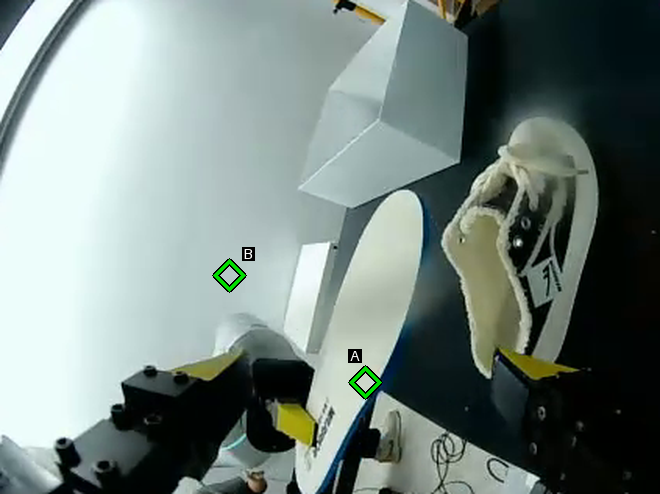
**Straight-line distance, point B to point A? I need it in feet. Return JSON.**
{"value_ft": 4.8}

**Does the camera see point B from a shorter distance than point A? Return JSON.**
{"value": false}

